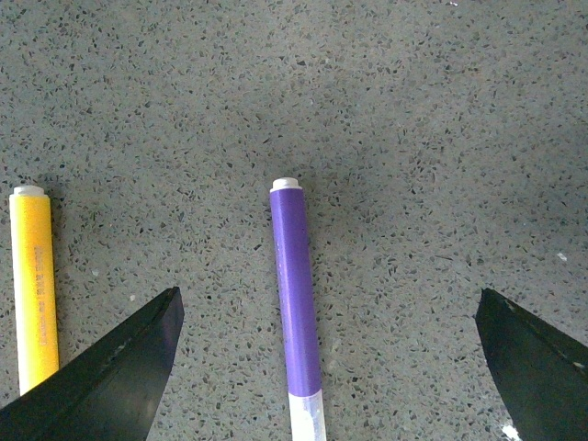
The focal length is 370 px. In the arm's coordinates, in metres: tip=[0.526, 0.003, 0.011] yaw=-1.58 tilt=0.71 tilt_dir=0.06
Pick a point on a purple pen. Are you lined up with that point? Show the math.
Purple pen: at (296, 298)
Where the gripper would land, going straight down: (319, 299)
Error right in the picture: about -0.011 m
Error up in the picture: about 0.001 m
Picture right, in the arm's axes = (cos(yaw), sin(yaw)) = (cos(-1.58), sin(-1.58)) = (-0.009, -1.000)
Picture up, in the arm's axes = (-sin(yaw), cos(yaw)) = (1.000, -0.009)
Move = error right * picture right + error up * picture up = -0.011 * (-0.009, -1.000) + 0.001 * (1.000, -0.009) = (0.001, 0.011) m
New position = tip + move = (0.526, 0.003) + (0.001, 0.011) = (0.527, 0.014) m
Distance to move = sqrt(0.001^2 + 0.011^2) = 0.011 m
Lined up (within 0.02 m)? 0.011 < 0.02, so yes
